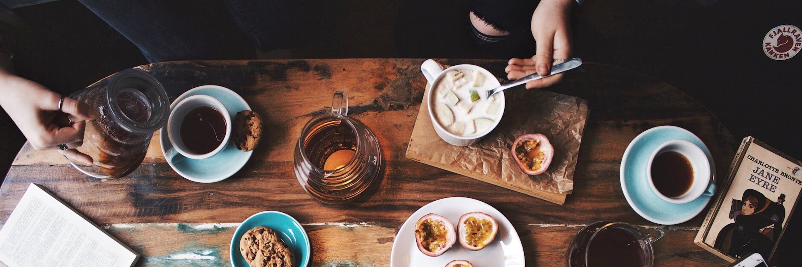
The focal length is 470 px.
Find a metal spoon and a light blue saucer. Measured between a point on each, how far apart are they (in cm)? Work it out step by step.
Metal spoon: pixel (537, 76), depth ≈ 66.7 cm
Light blue saucer: pixel (641, 185), depth ≈ 69.9 cm
Offset across the image ≈ 22.9 cm
Depth offset = 69.9 - 66.7 = 3.2 cm
Straight-line distance = sqrt(offset across the image^2 + depth offset^2) = sqrt(22.9^2 + 3.2^2) = 23.1 cm
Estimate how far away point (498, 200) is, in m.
0.703
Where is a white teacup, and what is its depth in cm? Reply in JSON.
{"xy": [434, 80], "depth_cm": 66.3}
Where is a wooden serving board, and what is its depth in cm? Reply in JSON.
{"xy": [502, 139], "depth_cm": 71.2}
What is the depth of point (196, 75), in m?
0.740
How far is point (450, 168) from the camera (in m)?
0.701
